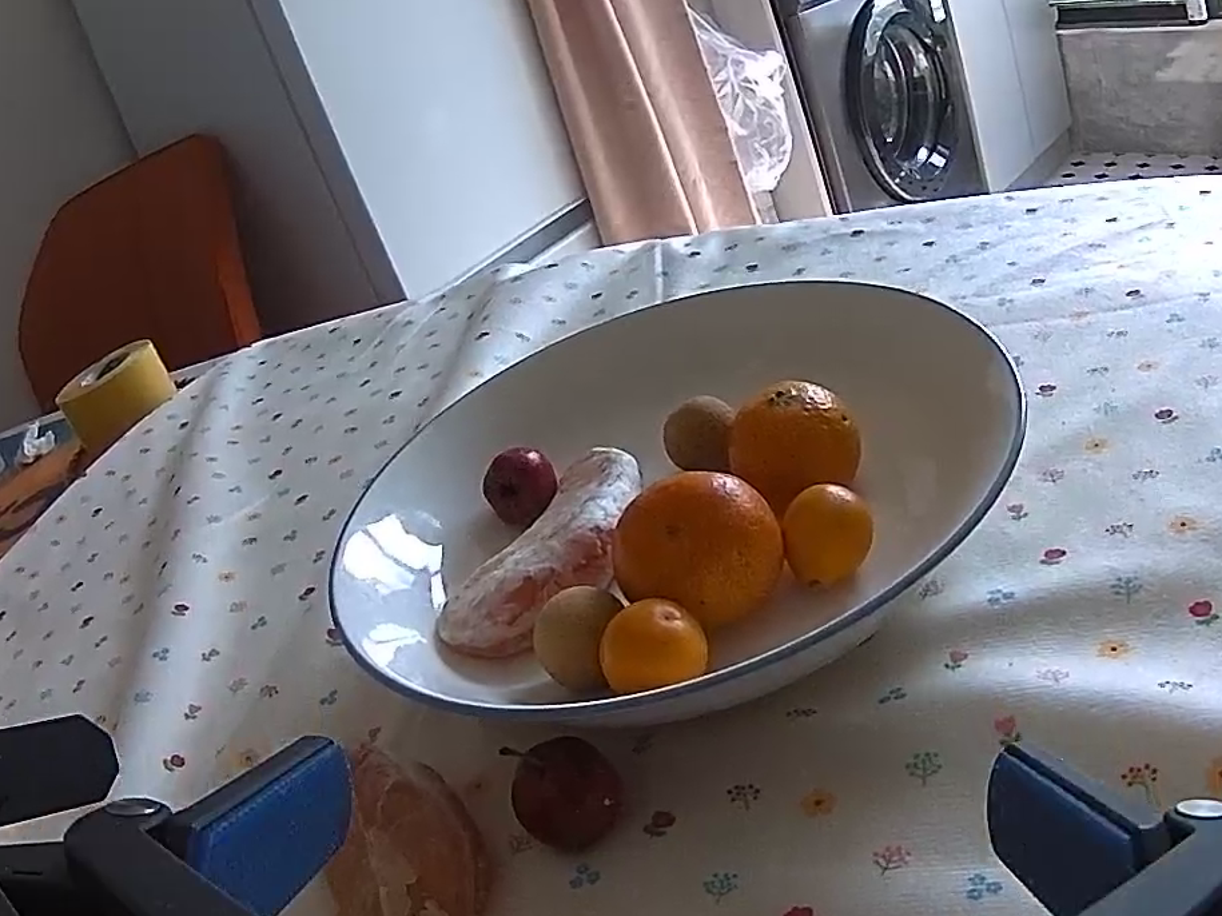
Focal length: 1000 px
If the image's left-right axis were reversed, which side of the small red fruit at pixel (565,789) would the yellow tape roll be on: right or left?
right
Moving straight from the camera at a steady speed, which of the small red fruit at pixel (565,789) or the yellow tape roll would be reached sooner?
the small red fruit
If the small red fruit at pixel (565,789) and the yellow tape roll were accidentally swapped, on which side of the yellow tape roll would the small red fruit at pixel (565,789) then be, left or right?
left
